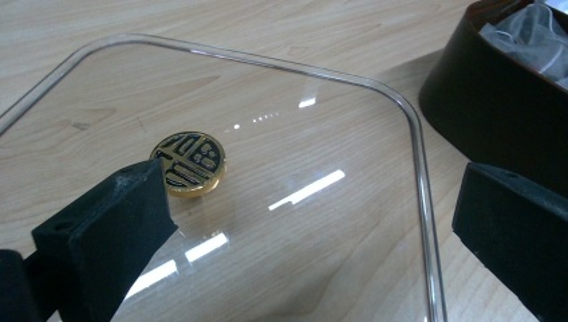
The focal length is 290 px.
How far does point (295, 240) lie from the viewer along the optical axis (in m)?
0.145

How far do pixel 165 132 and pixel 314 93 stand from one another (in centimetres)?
10.6

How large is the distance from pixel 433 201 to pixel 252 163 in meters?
0.107

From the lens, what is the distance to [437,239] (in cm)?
15.3

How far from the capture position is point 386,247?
147 millimetres

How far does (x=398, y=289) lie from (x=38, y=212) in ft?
0.582

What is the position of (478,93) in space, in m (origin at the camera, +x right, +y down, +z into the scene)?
(0.114, -0.040, 0.168)

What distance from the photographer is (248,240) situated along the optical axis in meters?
0.143

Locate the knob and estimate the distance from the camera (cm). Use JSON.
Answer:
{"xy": [188, 163], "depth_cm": 12.6}

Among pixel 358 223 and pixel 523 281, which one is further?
pixel 358 223

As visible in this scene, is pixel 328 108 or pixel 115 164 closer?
pixel 115 164

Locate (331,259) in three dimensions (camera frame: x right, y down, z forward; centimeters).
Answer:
(2.3, 4.8, 14.1)

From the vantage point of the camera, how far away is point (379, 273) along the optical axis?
0.140 m

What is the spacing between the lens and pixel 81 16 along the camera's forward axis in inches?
9.62

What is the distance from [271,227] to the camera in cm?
14.8

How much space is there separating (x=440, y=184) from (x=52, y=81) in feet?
0.854

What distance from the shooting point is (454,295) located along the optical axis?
0.449ft

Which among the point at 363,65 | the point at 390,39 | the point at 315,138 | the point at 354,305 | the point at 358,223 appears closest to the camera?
the point at 354,305
